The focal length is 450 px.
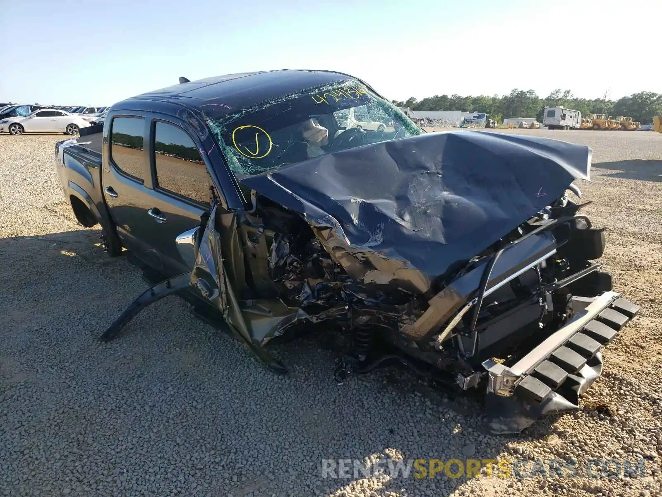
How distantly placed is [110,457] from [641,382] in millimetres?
3290

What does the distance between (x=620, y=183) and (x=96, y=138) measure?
10.3 metres

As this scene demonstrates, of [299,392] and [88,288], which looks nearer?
[299,392]

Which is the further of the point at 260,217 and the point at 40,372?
the point at 40,372

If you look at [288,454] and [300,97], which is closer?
[288,454]

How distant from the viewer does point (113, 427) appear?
2773mm

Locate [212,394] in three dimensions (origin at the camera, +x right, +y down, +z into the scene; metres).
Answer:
(-0.80, 0.98, 3.03)

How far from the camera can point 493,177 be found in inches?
107

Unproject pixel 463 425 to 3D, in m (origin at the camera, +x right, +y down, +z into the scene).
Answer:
(0.78, 1.04, 2.66)

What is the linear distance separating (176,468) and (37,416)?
1132 millimetres

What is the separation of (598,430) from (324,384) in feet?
5.38

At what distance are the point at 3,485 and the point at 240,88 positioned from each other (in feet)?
10.1

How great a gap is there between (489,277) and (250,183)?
4.57ft

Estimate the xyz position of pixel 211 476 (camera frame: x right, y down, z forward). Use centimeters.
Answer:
(-63, 121, 239)

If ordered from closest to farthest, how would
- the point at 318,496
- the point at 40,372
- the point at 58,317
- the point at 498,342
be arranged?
the point at 318,496 < the point at 498,342 < the point at 40,372 < the point at 58,317

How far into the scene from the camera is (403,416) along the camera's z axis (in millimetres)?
2754

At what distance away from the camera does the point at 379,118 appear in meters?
3.89

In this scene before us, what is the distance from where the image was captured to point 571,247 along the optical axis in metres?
3.27

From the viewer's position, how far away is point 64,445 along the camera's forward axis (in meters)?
2.65

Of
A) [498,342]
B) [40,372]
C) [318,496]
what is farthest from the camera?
[40,372]

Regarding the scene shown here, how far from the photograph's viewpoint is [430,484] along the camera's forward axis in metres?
2.29

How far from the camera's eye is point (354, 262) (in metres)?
2.36

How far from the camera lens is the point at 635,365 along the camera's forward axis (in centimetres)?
310
